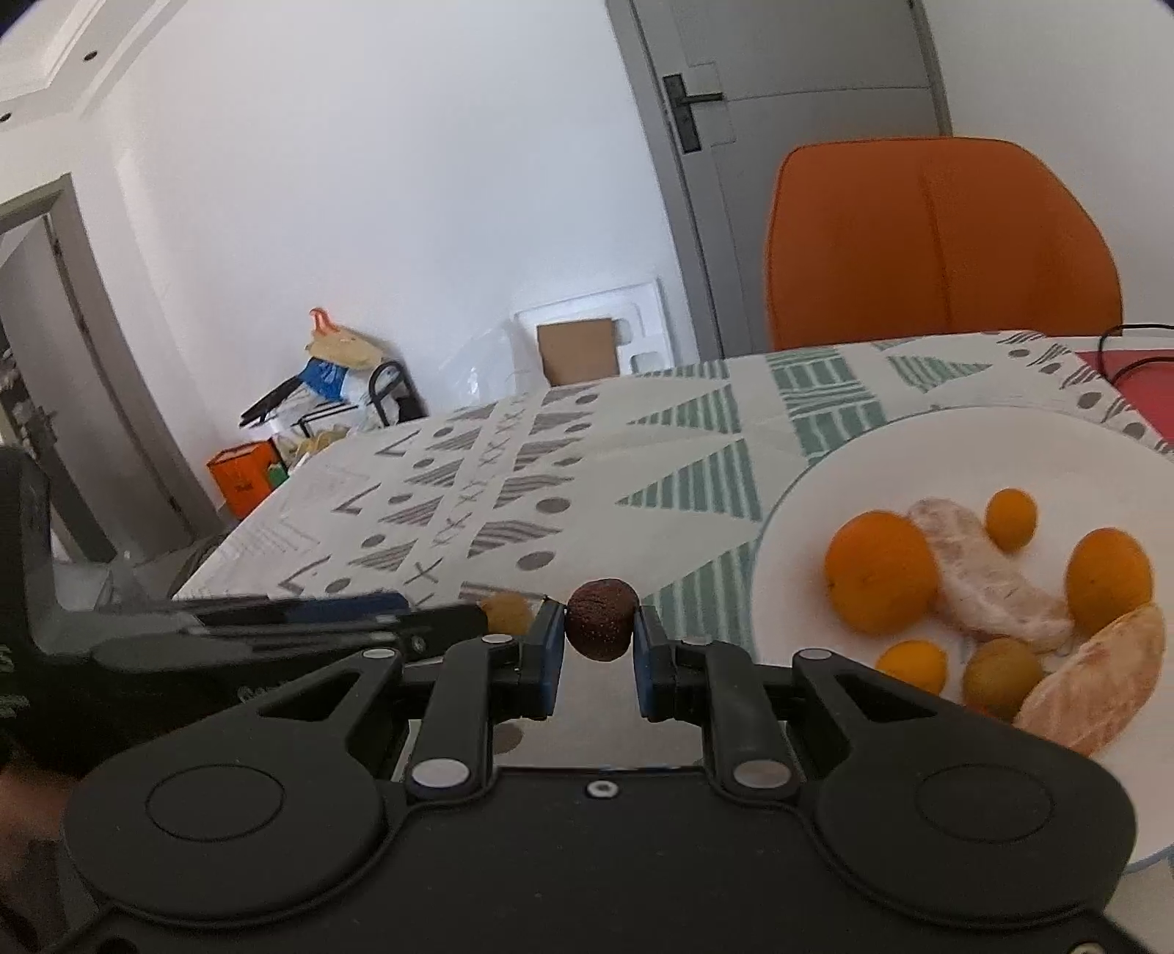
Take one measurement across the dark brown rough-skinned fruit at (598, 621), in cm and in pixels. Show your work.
Physical span ≈ 2.0 cm
Opposite edges: (591, 659), (608, 579)
Span in the image = √((608 - 591)² + (659 - 579)²) = 82 px
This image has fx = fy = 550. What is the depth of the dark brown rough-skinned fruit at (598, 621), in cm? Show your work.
Distance from the camera = focal length × physical span / span in the image = 550 × 2.0 / 82 = 13.4 cm
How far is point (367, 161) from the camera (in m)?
1.425
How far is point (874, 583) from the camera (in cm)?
15.8
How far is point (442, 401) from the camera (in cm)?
188.3
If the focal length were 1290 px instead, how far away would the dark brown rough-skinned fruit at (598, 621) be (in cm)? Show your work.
Distance from the camera = focal length × physical span / span in the image = 1290 × 2.0 / 82 = 31.5 cm
